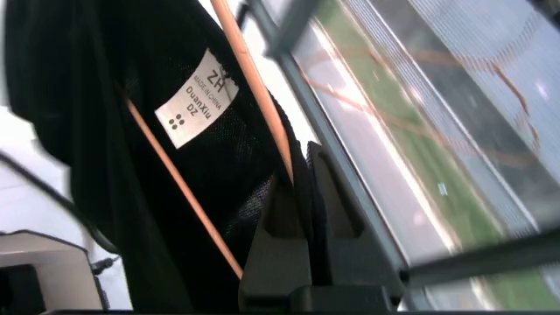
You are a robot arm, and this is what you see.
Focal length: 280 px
> Guess how far the point at (479, 38) is from the lens. Answer in metres. Answer in a sentence.
In camera coordinates, the point at (479, 38) has a depth of 0.92 meters.
> How far off is the point at (272, 38) from whoever took this picture, in metres? Answer in a sentence.
From the lens, the point at (272, 38) is about 1.61 meters away.
> Need the camera-distance difference: the point at (345, 38) minus the point at (417, 23). Answer in metres. Answer in a sentence.
The point at (345, 38) sits deeper in the scene than the point at (417, 23), by 0.27 meters.
> distance from camera to the point at (353, 144), in metres? Answer in a sentence.
Relative to the camera, the point at (353, 144) sits at a depth of 1.43 meters.
> From the camera, how far is the point at (431, 123), in metres? Answer in a sentence.
From where the picture was taken, the point at (431, 123) is about 1.11 meters away.
> Please report the distance between the lens and the point at (426, 218). Answer in metres. Answer in a sentence.
The camera is separated from the point at (426, 218) by 1.25 meters.
